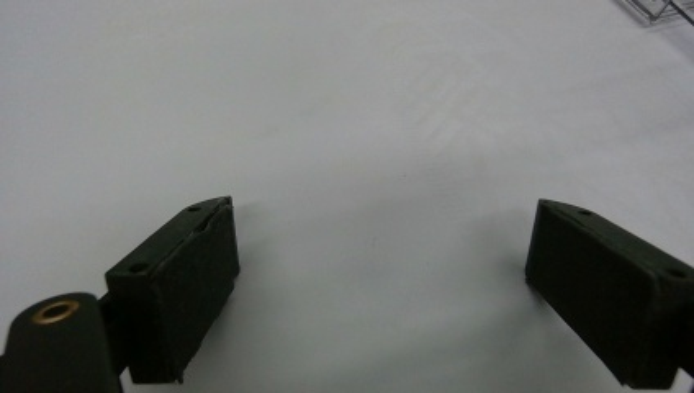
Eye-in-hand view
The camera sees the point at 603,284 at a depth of 6 centimetres.
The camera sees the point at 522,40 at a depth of 15 centimetres.
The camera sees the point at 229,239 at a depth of 9 centimetres.
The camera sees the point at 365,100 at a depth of 13 centimetres.
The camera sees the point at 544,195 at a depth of 11 centimetres.
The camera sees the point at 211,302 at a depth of 7 centimetres.
